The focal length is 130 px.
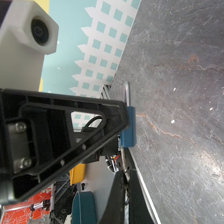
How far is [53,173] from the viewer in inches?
3.21

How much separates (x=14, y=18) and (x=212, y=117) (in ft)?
0.803

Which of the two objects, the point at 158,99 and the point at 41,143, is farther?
the point at 158,99

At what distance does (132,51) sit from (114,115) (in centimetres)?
38.8

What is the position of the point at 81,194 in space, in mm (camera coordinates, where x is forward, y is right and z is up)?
(554, -122, -317)

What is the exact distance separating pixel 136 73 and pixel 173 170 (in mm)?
263

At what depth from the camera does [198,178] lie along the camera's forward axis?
0.183 m

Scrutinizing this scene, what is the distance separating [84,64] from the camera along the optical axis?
21.88 inches

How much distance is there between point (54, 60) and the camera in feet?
1.716

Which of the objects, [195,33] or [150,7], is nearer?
[195,33]

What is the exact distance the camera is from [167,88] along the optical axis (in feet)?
0.840

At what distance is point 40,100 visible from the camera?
3.47 inches

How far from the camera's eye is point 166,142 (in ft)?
0.806

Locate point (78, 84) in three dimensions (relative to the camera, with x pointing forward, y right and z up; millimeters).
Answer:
(605, -150, 119)

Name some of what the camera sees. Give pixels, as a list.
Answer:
- inserted key (124,160)

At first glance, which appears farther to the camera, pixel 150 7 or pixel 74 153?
pixel 150 7

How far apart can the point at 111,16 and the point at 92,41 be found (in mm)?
112

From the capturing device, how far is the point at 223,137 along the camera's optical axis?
0.513ft
